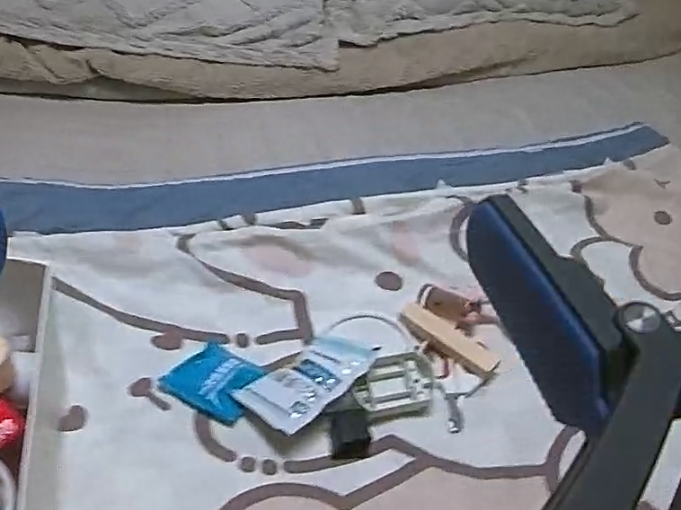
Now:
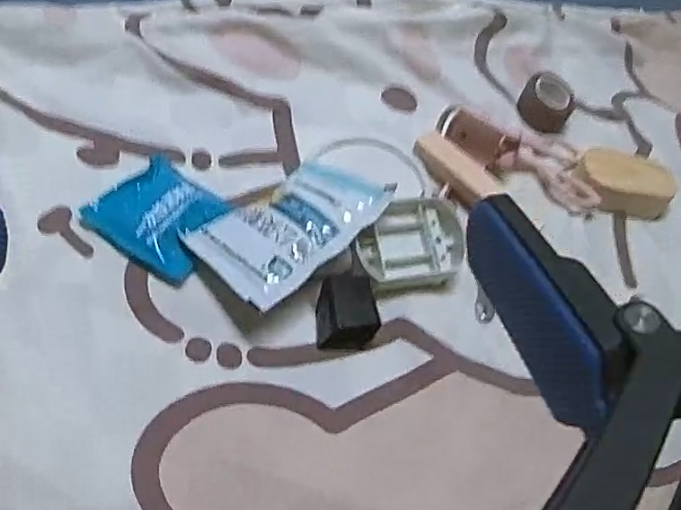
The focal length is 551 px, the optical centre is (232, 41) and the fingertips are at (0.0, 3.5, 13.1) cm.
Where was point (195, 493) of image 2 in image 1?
out of view
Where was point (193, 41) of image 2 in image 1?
[230, 253]
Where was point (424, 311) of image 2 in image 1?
[407, 429]
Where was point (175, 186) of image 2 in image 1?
[225, 360]
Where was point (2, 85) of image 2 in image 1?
[90, 294]
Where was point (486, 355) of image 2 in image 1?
[455, 455]
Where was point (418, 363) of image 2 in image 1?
[403, 463]
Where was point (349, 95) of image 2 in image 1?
[350, 283]
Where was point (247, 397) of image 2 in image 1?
[283, 492]
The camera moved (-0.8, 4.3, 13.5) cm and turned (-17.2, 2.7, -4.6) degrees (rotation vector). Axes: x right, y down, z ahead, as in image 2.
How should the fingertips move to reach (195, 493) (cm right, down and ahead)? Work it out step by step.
In image 1: out of view, so can't triangulate
Depth by eye ≈ 16.9 cm
Right of the camera ≈ -1.5 cm
Down from the camera ≈ 18.5 cm
From the fingertips = (right, down, depth) − fingertips = (-1.5, 18.5, 16.9) − (0.0, 3.5, 13.1) = (-1.5, 15.0, 3.8) cm
Between the fingers? no
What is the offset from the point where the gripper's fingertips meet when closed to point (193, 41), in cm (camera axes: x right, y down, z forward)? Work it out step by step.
In image 1: (230, 253)
Lens distortion: too large to triangulate
Depth by eye ≈ 38.1 cm
Right of the camera = (x − centre x) × depth / focal length = (193 − 232) × 38.1 / 551 = -2.7 cm
Down from the camera = (y − centre y) × depth / focal length = (41 − 41) × 38.1 / 551 = 0.0 cm
From the fingertips = (right, down, depth) − fingertips = (-2.7, 0.0, 38.1) − (0.0, 3.5, 13.1) = (-2.7, -3.5, 25.0) cm
Between the fingers? no
